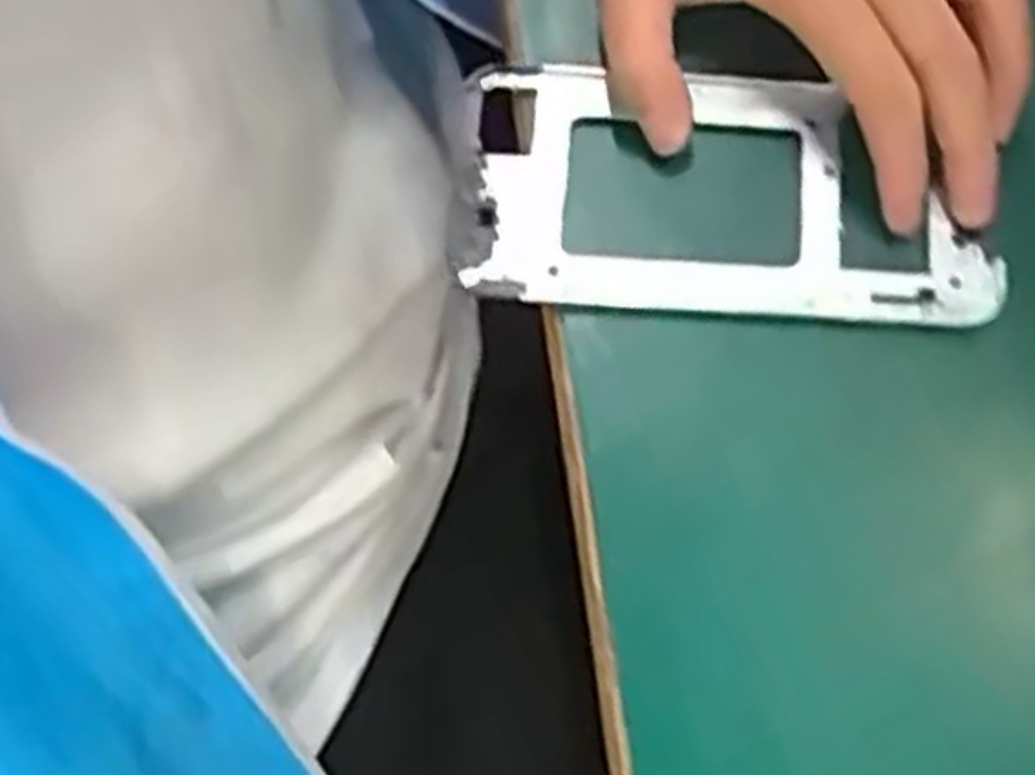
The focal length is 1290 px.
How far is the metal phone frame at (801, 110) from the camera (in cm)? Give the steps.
Opposite edges: (473, 235), (1007, 266)
Physical size ≈ 15.7 cm
Size in the image = √((1007 − 473)² + (266 − 235)²) = 535 px
Depth = focal length × physical size / size in the image = 1290 × 15.7 / 535 = 37.9 cm
